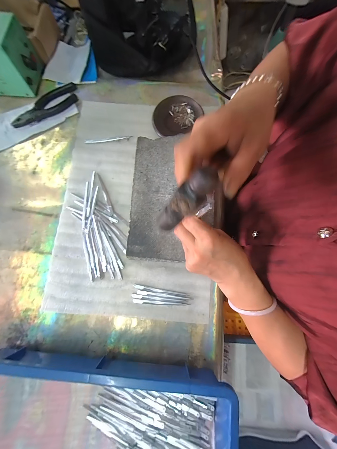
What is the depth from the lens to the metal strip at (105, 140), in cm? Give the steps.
Opposite edges: (84, 142), (131, 137)
Actual span across the line of sight: about 10.6 cm
Span in pixels = sqrt((131 - 84)^2 + (142 - 137)^2) = 47 px
Focal length: about 180 px
Depth = focal length * actual span / span in pixels = 180 * 10.6 / 47 = 40.6 cm
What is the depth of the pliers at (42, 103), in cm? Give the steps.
Opposite edges: (11, 123), (75, 90)
Actual span across the line of sight: about 16.8 cm
Span in pixels = sqrt((75 - 11)^2 + (123 - 90)^2) = 72 px
Depth = focal length * actual span / span in pixels = 180 * 16.8 / 72 = 42.0 cm
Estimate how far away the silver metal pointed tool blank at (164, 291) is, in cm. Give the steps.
Opposite edges: (133, 286), (189, 296)
Actual span across the line of sight: about 11.1 cm
Span in pixels = sqrt((189 - 133)^2 + (296 - 286)^2) = 57 px
Depth = focal length * actual span / span in pixels = 180 * 11.1 / 57 = 35.1 cm
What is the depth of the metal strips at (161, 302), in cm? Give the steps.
Opposite edges: (132, 301), (189, 303)
Actual span across the line of sight: about 10.9 cm
Span in pixels = sqrt((189 - 132)^2 + (303 - 301)^2) = 57 px
Depth = focal length * actual span / span in pixels = 180 * 10.9 / 57 = 34.4 cm
